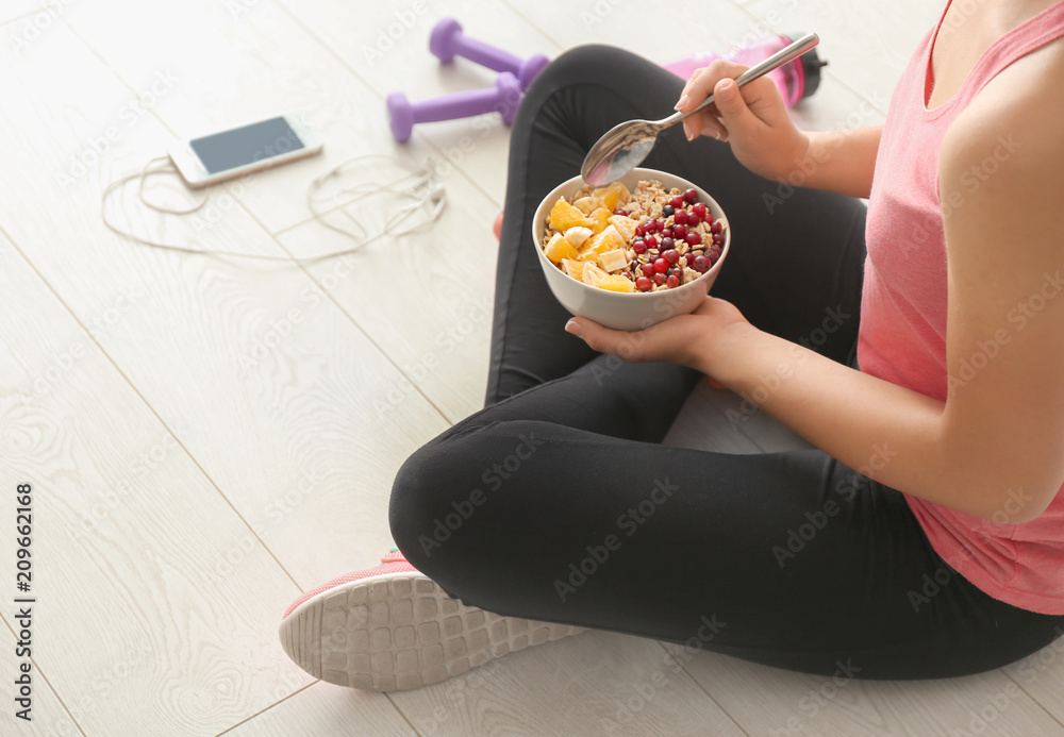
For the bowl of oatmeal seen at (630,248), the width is 5.1 inches.
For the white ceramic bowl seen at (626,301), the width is 4.7 inches.
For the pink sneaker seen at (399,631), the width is 3.9 inches.
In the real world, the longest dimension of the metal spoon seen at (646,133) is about 7.6 inches.
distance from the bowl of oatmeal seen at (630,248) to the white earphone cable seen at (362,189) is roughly 20.0 inches
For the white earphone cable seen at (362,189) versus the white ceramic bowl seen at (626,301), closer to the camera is the white ceramic bowl.
